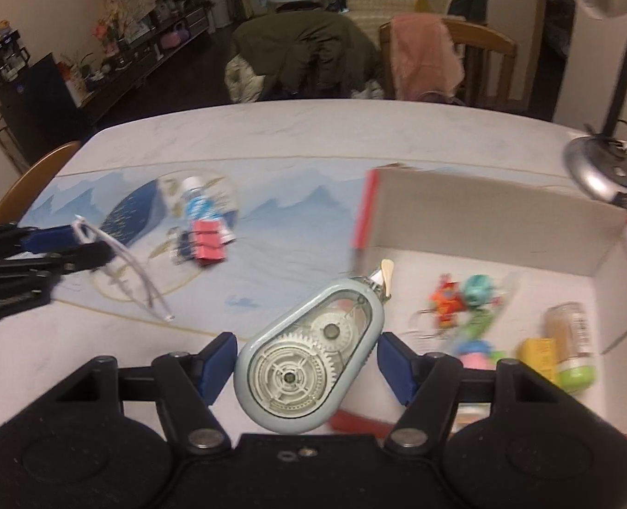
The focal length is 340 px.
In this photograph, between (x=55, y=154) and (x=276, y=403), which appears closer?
(x=276, y=403)

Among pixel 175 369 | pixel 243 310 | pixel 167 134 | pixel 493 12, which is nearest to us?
pixel 175 369

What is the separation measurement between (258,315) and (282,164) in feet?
0.80

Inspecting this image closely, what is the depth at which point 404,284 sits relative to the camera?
0.34 meters

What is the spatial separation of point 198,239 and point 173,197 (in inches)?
5.85

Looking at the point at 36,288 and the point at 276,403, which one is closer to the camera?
the point at 276,403

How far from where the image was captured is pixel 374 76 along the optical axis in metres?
1.08

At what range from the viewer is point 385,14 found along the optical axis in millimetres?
1505

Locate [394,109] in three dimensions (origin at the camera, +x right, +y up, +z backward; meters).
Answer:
(0.142, 0.254, -0.553)

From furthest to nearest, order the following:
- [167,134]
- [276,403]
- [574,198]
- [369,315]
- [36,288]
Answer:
[167,134], [574,198], [36,288], [369,315], [276,403]

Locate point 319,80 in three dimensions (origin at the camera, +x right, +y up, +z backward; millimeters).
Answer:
(22, 658, -1184)

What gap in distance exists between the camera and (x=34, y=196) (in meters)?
0.64

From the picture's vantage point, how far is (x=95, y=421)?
0.173 ft

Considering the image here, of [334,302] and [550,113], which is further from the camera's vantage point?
[550,113]

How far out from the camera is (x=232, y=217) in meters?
0.44

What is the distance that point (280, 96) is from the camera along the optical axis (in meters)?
1.27

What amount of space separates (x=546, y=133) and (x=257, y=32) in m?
1.04

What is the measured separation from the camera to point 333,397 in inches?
4.80

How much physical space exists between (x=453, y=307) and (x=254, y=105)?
0.53 m

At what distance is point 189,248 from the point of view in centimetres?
41.4

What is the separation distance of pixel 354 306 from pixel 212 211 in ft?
1.06

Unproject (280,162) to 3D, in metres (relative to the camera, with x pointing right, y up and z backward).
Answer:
(-0.049, 0.135, -0.494)

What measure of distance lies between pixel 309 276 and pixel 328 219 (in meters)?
0.08
